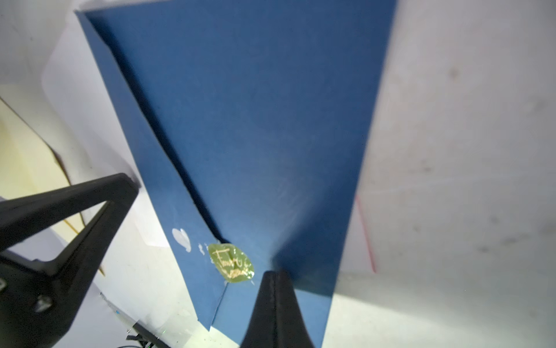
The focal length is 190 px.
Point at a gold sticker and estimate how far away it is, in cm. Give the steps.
Position in the image: (231, 263)
Edges: (217, 243), (246, 280)
Size in pixels = sqrt((246 - 217)^2 + (280 - 243)^2) = 47 px
Real size: about 2.7 cm
Depth = focal length * real size / size in pixels = 190 * 2.7 / 47 = 10.9 cm
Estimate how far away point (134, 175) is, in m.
0.124
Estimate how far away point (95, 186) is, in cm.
11.0
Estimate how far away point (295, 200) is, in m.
0.072
